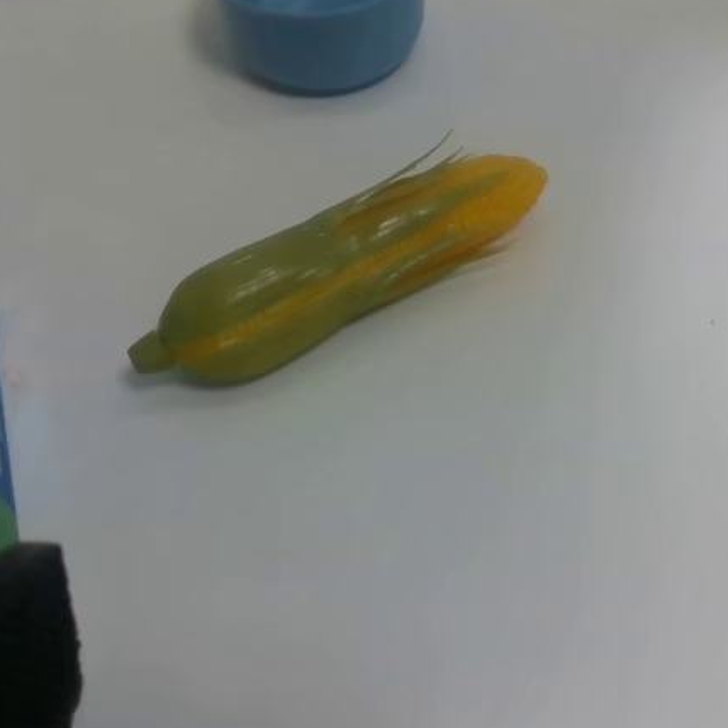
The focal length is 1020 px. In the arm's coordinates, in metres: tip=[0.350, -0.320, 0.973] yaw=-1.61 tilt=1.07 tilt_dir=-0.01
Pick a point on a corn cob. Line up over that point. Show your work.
Corn cob: at (338, 274)
Spot straight below the gripper: below the image
Offset right in the image: about -0.075 m
Offset up in the image: about 0.249 m
Image right, in the arm's axes = (cos(yaw), sin(yaw)) = (cos(-1.61), sin(-1.61)) = (-0.039, -0.999)
Image up, in the arm's axes = (-sin(yaw), cos(yaw)) = (0.999, -0.039)
Move = offset right * image right + offset up * image up = -0.075 * (-0.039, -0.999) + 0.249 * (0.999, -0.039) = (0.252, 0.065) m
New position = tip + move = (0.350, -0.320) + (0.252, 0.065) = (0.602, -0.255) m
Length of the move = sqrt(0.252^2 + 0.065^2) = 0.260 m
Lined up to begin with (within 0.02 m)? 0.260 >= 0.02, so no
